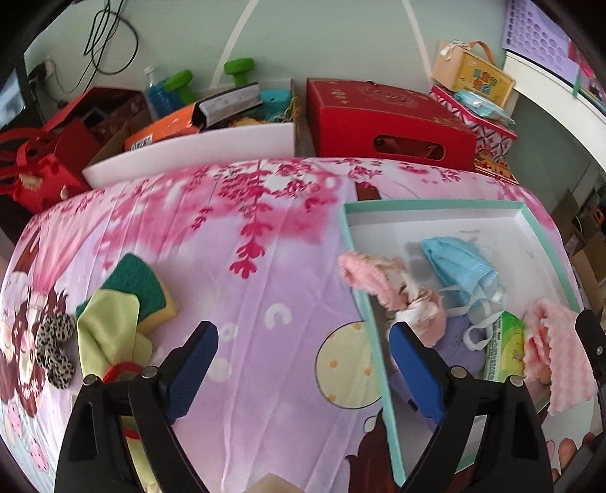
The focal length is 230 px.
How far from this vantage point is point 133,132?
40.7cm

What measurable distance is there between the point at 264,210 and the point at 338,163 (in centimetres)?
12.5

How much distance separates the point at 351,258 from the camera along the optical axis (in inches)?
5.66

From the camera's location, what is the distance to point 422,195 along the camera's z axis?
0.253 meters

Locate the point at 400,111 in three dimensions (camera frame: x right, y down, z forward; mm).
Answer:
(176, -268, 327)

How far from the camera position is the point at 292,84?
0.460 metres

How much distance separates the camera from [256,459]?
0.377ft

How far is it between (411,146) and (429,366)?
1.315 feet

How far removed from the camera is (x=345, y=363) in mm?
158

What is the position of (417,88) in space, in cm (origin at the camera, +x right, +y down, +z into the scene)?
(31.9, -47.8, 45.4)

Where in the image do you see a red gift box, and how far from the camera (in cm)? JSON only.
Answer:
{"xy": [386, 121], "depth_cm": 32.2}

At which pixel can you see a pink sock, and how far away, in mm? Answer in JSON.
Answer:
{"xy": [382, 280], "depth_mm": 131}

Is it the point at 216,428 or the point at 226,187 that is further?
the point at 226,187

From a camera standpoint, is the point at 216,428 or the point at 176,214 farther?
the point at 176,214

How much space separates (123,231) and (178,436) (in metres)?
0.234

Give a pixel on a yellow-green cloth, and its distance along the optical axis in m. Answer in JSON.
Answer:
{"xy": [108, 333], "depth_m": 0.127}

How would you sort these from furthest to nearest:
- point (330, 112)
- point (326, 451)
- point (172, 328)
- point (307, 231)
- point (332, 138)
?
point (332, 138), point (330, 112), point (307, 231), point (172, 328), point (326, 451)

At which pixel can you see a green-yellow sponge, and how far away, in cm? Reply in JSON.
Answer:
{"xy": [145, 286], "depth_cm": 15.8}

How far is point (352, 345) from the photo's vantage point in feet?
0.543

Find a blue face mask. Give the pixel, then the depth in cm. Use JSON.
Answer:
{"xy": [460, 265], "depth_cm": 14.7}

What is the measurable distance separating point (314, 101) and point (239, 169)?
220 mm

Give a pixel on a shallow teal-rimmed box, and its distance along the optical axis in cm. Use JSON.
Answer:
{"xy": [431, 206], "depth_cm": 21.5}

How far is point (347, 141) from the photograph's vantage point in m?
0.342
